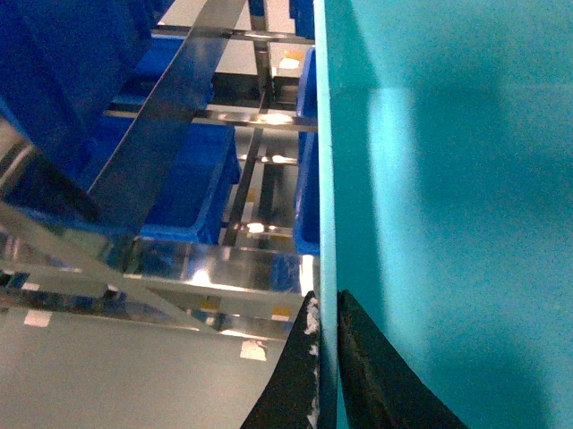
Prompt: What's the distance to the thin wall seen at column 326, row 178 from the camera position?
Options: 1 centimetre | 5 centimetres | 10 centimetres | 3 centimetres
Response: 10 centimetres

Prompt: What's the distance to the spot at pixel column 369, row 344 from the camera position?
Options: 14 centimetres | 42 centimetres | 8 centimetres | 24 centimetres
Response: 8 centimetres

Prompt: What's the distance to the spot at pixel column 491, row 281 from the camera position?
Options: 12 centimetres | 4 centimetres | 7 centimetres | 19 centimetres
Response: 19 centimetres

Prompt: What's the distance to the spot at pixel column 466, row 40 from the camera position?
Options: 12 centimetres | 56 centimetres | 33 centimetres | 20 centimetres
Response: 20 centimetres

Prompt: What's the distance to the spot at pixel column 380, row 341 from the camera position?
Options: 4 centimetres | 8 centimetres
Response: 8 centimetres

